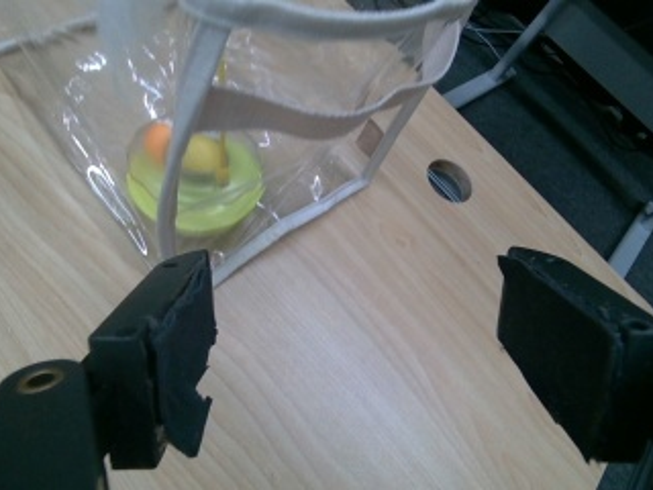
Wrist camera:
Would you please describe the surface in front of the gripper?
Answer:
It is a light wood-grain tabletop with a round hole near one edge.
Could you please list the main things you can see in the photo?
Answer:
Clear bag, yellow-green round object, table, gripper jaws
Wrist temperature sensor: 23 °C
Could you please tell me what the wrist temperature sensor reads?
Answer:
23 °C
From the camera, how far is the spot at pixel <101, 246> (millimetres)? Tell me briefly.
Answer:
The distance between the lens and the spot at pixel <101, 246> is 288mm.
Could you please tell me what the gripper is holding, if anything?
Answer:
The gripper's jaws are open and there is nothing held between them.
